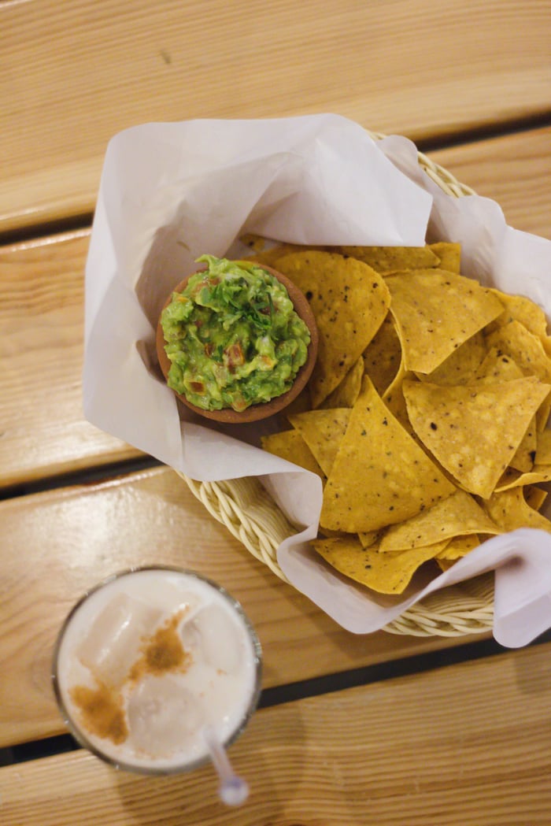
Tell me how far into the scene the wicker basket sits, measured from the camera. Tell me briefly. Somewhere near 494 mm.
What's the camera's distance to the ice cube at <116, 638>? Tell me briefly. Somewhere near 449 mm.
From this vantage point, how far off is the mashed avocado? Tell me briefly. About 472 mm from the camera.
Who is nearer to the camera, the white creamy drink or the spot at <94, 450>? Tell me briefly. Pretty sure it's the white creamy drink.
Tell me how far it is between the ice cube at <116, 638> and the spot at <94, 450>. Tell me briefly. Looks like 108 mm.
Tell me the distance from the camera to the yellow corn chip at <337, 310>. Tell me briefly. That's 516 mm.
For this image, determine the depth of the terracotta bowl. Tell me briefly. Roughly 489 mm.
